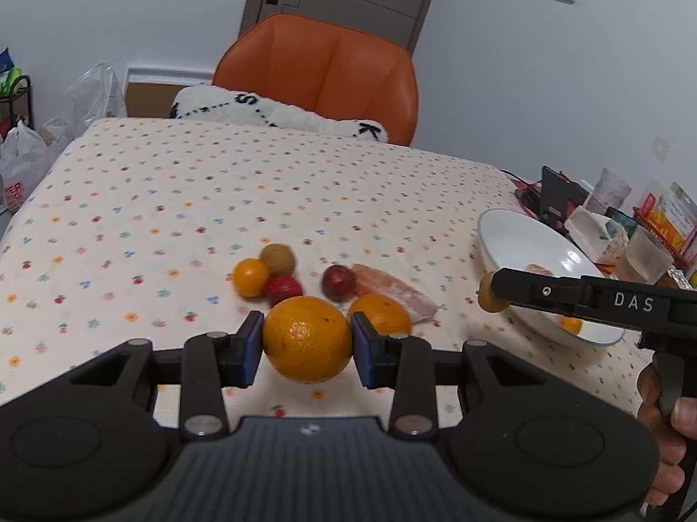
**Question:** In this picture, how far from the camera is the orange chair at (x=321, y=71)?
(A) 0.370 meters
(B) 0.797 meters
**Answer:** B

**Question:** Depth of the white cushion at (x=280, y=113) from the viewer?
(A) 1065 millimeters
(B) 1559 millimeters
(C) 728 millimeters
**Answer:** C

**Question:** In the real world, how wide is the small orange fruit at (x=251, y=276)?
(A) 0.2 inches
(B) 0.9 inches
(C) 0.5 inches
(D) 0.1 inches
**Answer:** B

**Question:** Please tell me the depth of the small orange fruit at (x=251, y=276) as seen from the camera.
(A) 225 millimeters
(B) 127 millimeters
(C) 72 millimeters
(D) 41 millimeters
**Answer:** A

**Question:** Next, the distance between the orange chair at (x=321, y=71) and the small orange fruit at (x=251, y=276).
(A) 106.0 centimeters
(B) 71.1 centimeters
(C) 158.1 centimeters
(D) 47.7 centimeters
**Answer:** B

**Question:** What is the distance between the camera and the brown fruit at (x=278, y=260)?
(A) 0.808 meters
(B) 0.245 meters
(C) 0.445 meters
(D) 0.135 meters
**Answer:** B

